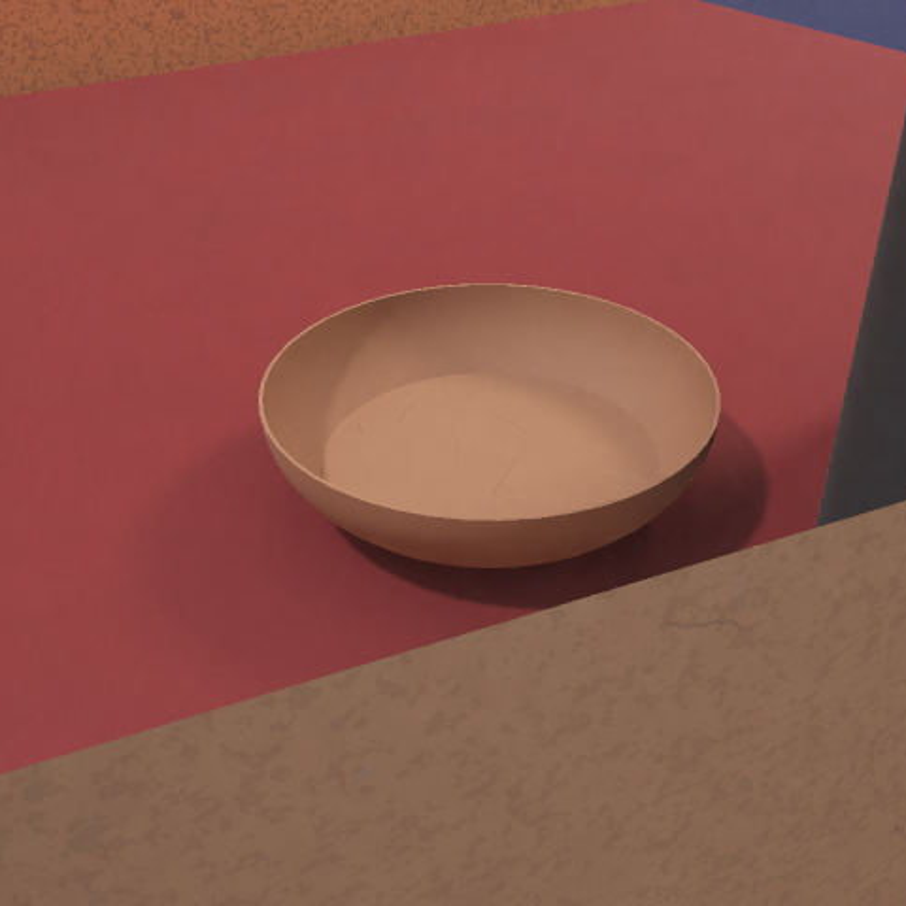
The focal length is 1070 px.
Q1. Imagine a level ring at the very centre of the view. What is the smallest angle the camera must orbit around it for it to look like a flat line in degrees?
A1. 34 degrees

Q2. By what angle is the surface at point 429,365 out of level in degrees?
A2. 45 degrees

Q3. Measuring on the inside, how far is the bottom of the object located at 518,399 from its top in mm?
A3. 25 mm

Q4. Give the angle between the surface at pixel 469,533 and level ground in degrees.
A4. 83 degrees

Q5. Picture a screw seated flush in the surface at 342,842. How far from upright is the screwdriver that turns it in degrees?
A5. 90 degrees

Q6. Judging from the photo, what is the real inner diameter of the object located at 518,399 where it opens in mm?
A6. 124 mm

